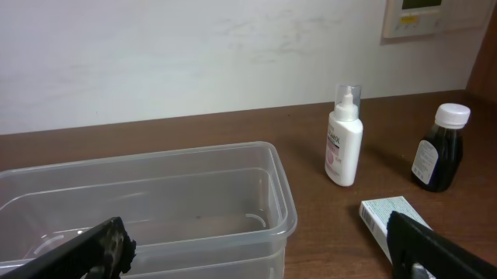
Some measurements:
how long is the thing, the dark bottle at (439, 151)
11.6 cm
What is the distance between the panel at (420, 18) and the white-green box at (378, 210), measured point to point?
47.8 cm
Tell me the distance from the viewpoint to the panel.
53.2 cm
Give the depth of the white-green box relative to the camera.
28.0 cm
